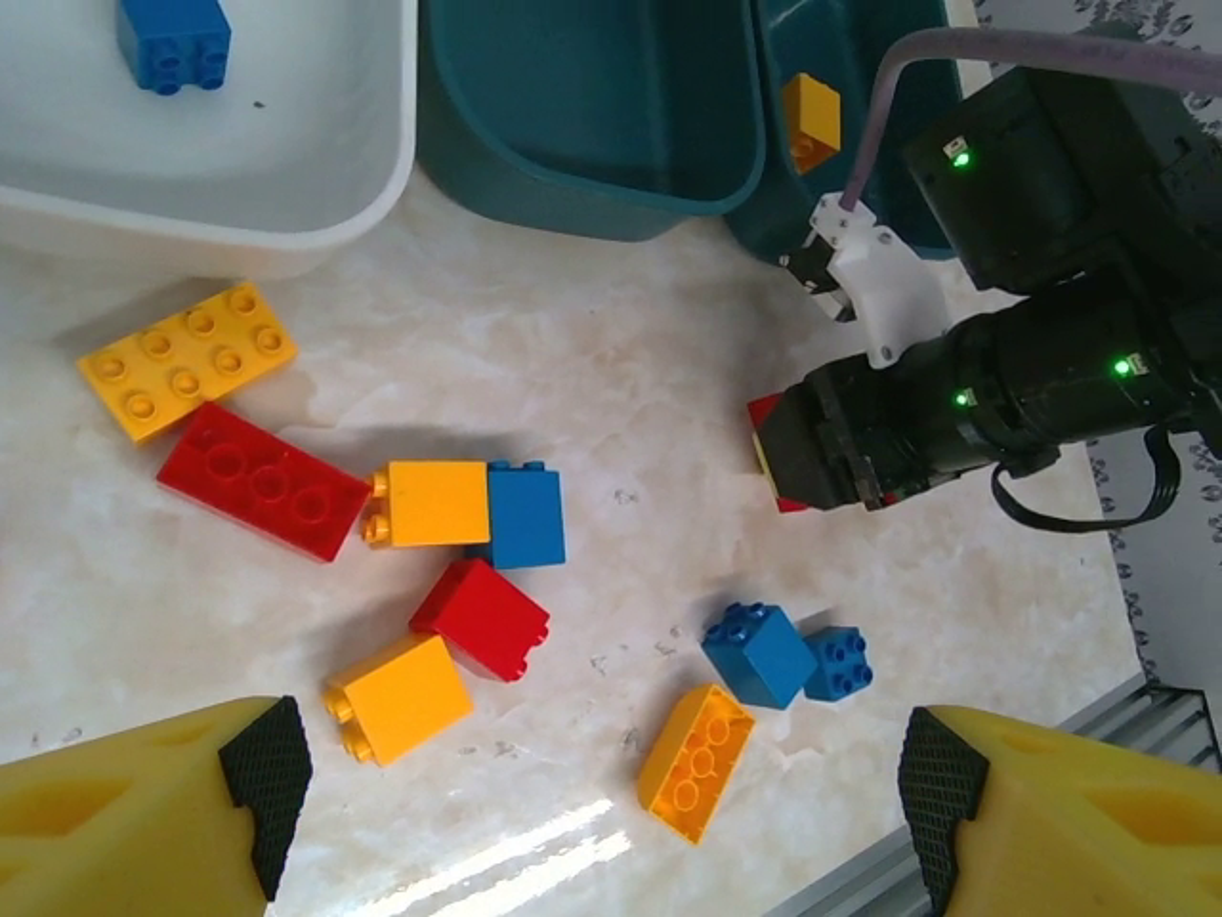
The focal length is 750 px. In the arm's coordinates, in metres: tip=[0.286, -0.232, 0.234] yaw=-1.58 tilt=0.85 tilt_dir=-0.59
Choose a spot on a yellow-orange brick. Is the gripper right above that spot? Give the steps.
Yellow-orange brick: pixel (814, 121)
Going straight down, the gripper lands at: (284, 668)
Gap right in the image ≈ 0.247 m
Gap up in the image ≈ 0.299 m
Image right, in the arm's axes = (cos(yaw), sin(yaw)) = (cos(-1.58), sin(-1.58)) = (-0.009, -1.000)
Image up, in the arm's axes = (-sin(yaw), cos(yaw)) = (1.000, -0.009)
Move = gap right × image right + gap up × image up = 0.247 × (-0.009, -1.000) + 0.299 × (1.000, -0.009) = (0.297, -0.250) m
Goal = tip + move = (0.286, -0.232) + (0.297, -0.250) = (0.583, -0.482) m
Length of the move = √(0.297² + (-0.250)²) = 0.388 m
Lined up (within 0.02 m)? 0.388 ≥ 0.02, so no
